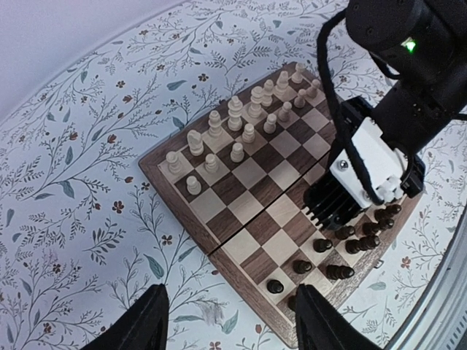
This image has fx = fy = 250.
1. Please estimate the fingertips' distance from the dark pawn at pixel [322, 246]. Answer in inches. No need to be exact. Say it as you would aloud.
Seven inches
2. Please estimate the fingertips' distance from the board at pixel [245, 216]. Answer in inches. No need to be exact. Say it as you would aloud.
Seven inches
